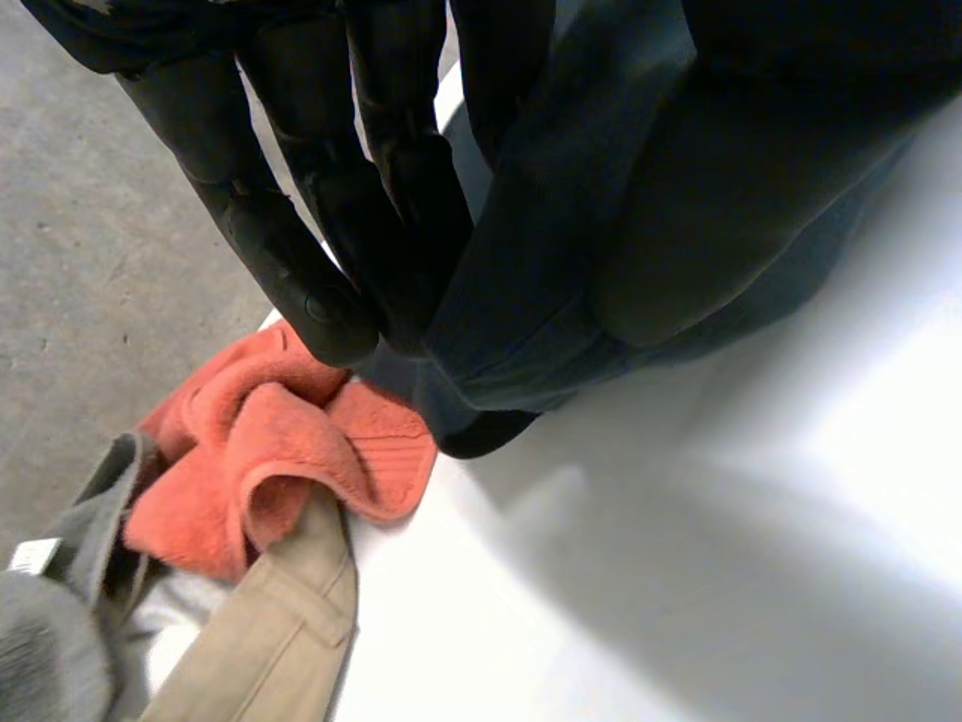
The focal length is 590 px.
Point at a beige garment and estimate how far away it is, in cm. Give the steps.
Position in the image: (257, 634)
Edge pixels: (225, 600), (339, 682)
Span in pixels = √((339 − 225)² + (682 − 600)²) = 140 px
Actual span ≈ 6.5 cm
Distance from the camera = focal length × actual span ÷ span in pixels = 590 × 6.5 ÷ 140 = 27.4 cm
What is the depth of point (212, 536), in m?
0.316
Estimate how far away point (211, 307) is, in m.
0.628
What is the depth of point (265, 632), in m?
0.266
